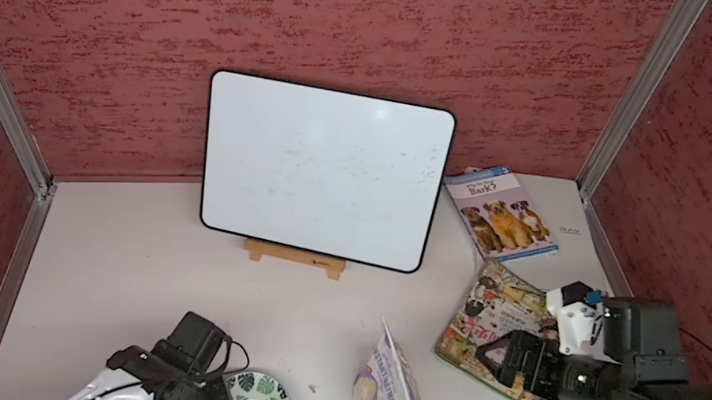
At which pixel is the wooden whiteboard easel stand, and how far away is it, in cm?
(335, 269), 105.1 cm
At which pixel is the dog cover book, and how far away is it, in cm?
(505, 225), 113.1 cm
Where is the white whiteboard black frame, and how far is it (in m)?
(349, 181), 0.975 m
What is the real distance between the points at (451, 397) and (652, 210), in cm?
53.1
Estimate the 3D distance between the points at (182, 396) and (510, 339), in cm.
38.5
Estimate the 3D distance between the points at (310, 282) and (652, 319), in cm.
60.6
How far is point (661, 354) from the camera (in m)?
0.548
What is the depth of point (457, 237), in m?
1.138
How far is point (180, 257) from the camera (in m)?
1.104
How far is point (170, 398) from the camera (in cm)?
62.0
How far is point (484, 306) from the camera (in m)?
1.021
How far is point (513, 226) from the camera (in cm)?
112.8
